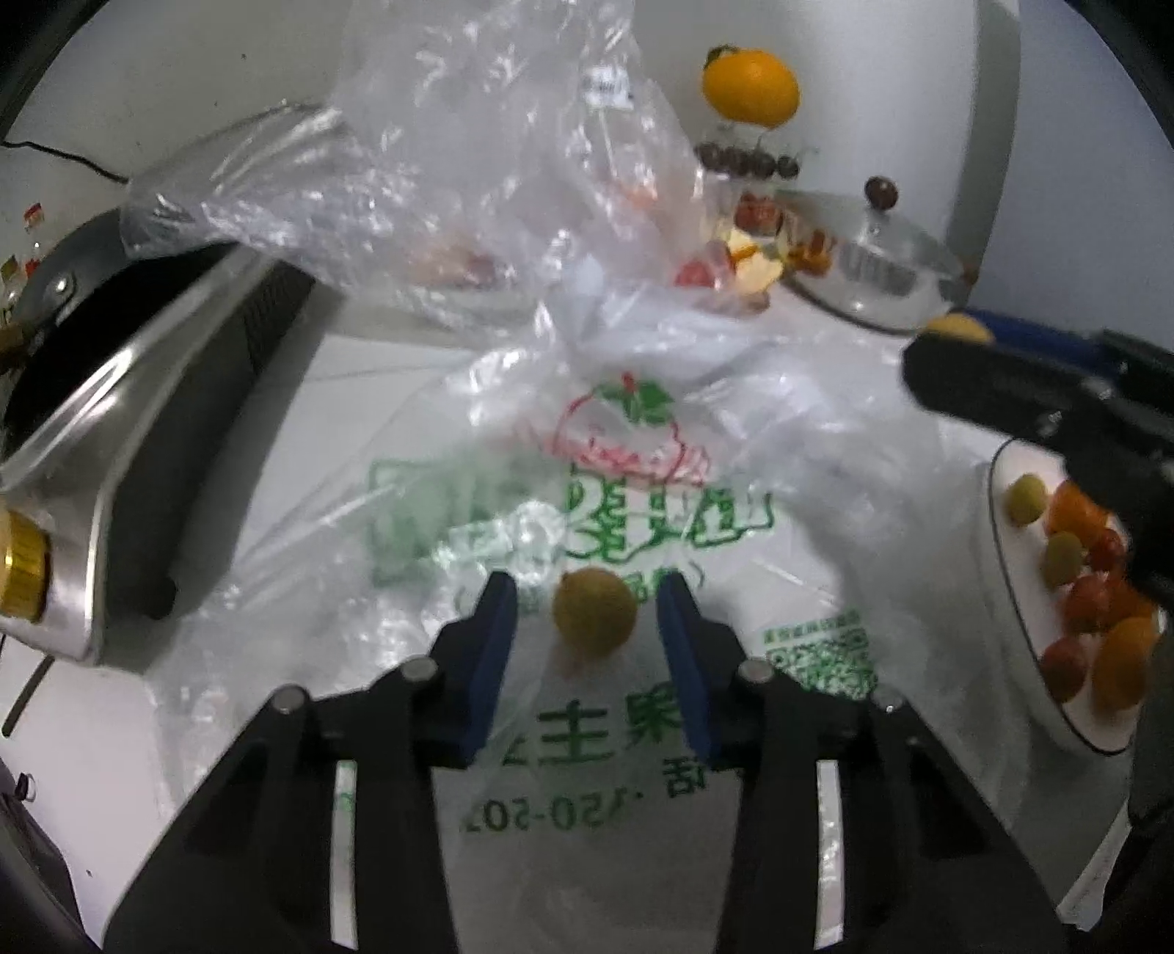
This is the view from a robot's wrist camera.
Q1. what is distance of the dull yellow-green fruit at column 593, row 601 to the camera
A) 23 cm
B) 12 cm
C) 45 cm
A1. B

